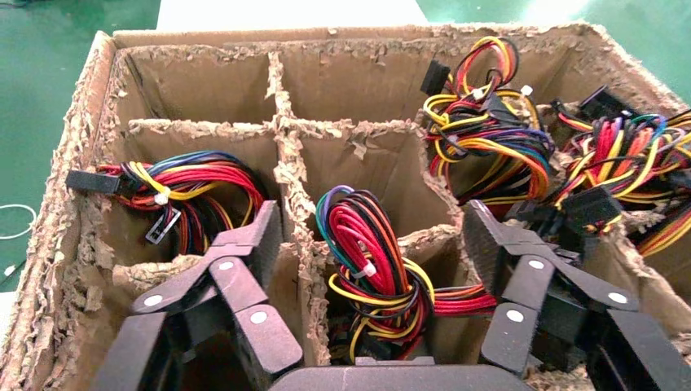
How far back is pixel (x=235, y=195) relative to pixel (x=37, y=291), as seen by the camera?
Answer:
about 0.116 m
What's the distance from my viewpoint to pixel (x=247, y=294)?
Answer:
about 0.094 m
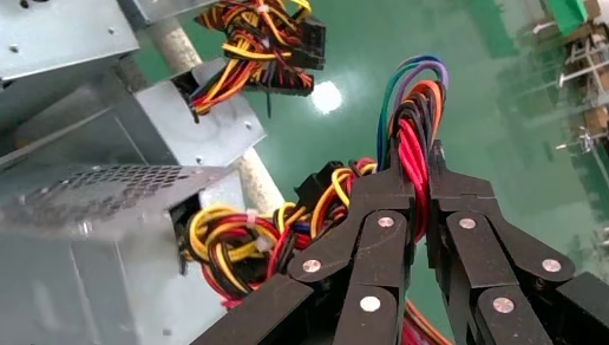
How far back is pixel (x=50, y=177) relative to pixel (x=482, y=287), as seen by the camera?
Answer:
about 0.230 m
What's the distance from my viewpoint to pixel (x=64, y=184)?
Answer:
about 0.306 m
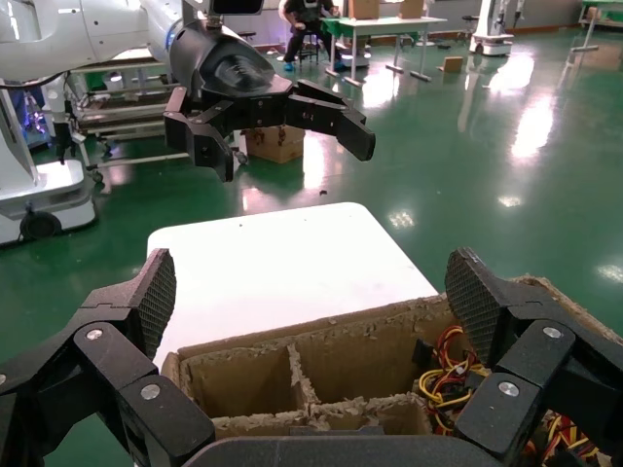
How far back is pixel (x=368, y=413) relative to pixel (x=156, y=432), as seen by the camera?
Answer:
about 0.287 m
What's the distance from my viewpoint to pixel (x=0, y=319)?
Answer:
about 1.512 m
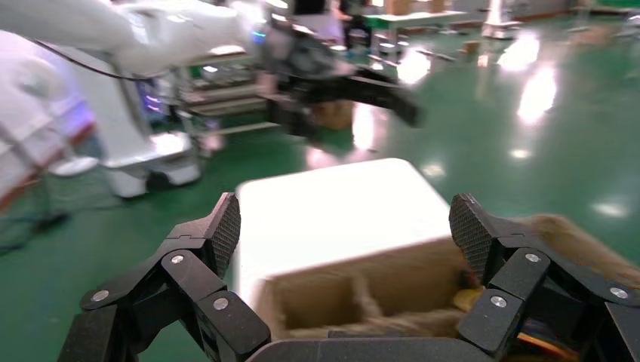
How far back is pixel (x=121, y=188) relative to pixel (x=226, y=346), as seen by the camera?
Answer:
about 1.794 m
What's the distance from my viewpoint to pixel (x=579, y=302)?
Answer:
about 0.088 m
